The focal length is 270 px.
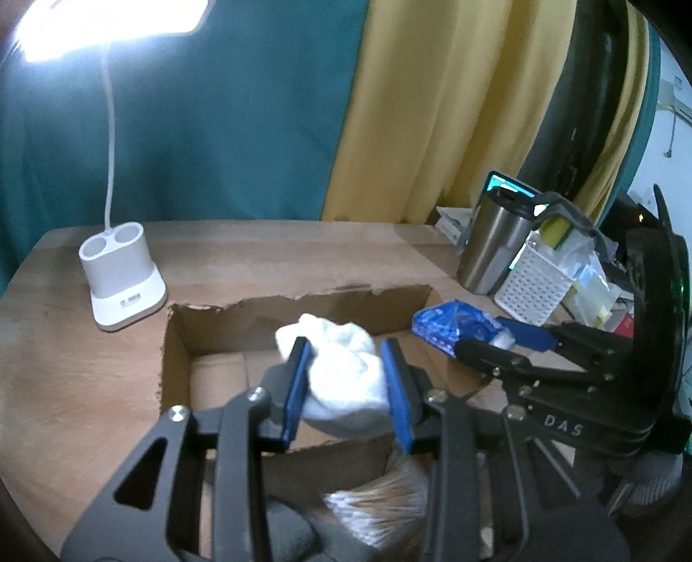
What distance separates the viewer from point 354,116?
0.34 metres

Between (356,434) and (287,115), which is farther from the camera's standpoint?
(287,115)

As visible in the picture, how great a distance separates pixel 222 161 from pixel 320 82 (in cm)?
18.6

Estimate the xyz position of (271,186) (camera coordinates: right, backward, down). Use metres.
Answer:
(-0.122, -0.402, -0.151)

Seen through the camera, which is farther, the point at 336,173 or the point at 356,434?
the point at 336,173

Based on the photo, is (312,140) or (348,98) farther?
(312,140)

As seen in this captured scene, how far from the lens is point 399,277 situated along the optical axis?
1.285 feet

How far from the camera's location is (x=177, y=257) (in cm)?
32.2

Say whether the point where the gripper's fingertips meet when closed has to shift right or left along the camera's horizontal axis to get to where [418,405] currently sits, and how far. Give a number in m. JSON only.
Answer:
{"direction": "right", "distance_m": 0.022}

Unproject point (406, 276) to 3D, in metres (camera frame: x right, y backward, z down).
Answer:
(0.090, -0.395, -0.005)

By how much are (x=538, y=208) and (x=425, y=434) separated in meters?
0.43

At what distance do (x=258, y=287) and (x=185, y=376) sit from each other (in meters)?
0.15

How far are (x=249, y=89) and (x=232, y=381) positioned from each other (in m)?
0.36

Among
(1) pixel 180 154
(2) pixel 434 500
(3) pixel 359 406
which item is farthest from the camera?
(1) pixel 180 154

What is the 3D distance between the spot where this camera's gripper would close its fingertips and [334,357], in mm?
23

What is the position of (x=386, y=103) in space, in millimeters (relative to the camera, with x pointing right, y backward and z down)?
(60, -334, -266)

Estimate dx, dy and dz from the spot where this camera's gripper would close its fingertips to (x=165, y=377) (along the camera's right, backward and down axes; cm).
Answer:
(-12.5, -1.3, 3.3)

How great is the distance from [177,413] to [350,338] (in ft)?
0.28

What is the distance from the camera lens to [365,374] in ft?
0.34

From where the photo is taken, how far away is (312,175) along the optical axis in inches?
16.15

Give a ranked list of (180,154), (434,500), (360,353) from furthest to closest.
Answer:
(180,154) > (360,353) > (434,500)

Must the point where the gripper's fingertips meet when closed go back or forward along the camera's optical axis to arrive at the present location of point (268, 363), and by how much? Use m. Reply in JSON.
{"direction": "forward", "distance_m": 0.102}

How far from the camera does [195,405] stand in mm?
180

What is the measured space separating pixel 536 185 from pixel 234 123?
1.07 m

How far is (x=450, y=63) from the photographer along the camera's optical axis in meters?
0.30

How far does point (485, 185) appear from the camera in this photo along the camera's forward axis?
1.451ft

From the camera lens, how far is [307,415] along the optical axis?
96 millimetres
